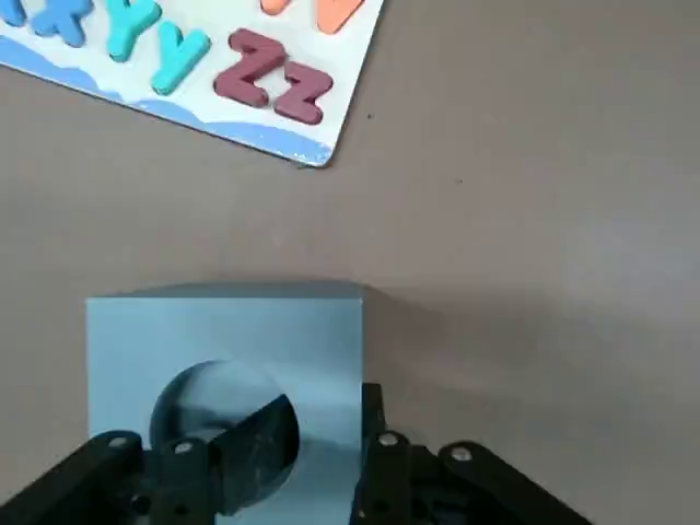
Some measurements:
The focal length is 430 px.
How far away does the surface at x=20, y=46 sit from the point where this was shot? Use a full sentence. The depth of the surface at x=20, y=46 is 212 mm.
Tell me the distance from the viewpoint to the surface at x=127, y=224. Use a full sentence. The camera sees the surface at x=127, y=224 at a depth of 218 mm.
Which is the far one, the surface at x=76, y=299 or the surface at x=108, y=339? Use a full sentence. Between the surface at x=76, y=299 and the surface at x=108, y=339, the object deeper in the scene is the surface at x=76, y=299.
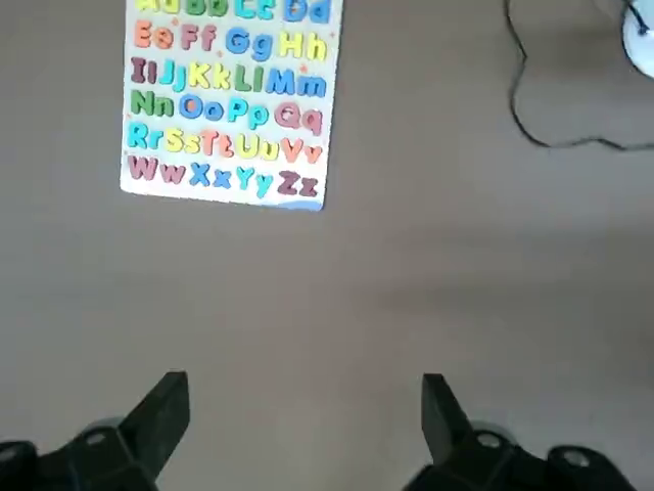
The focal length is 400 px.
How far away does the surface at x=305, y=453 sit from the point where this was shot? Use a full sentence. The depth of the surface at x=305, y=453 is 621 mm.
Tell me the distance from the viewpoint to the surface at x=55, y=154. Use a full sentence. The camera sees the surface at x=55, y=154 at a depth of 582 mm.
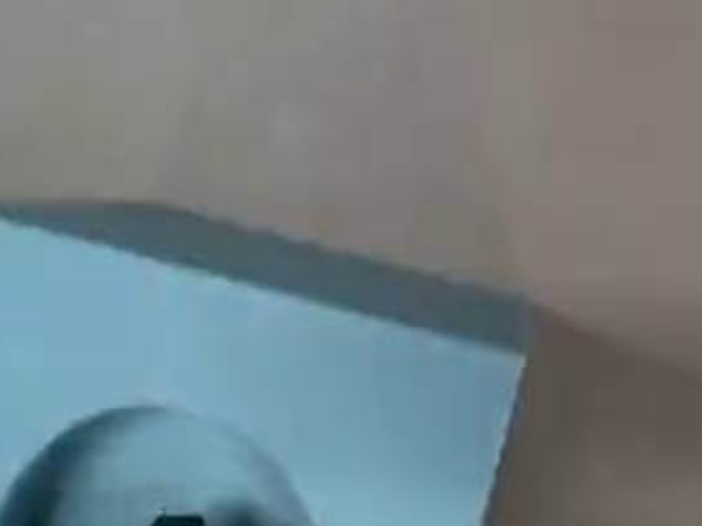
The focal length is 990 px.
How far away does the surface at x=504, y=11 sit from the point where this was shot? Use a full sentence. The depth of the surface at x=504, y=11 is 213 mm.
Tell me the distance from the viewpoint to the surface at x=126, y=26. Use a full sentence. The camera sees the surface at x=126, y=26 at a depth of 228 mm.
